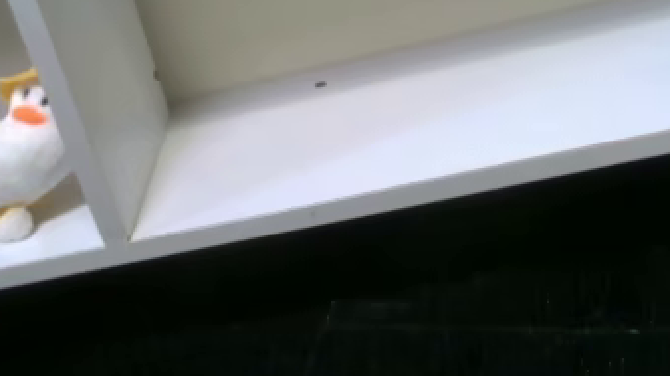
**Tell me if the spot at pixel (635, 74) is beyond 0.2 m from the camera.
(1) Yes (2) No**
1

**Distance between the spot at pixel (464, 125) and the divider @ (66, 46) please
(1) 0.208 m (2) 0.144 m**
1

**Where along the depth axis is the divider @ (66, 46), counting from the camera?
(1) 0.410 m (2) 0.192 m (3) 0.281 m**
3

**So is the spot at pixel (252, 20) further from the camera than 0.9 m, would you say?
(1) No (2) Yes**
1

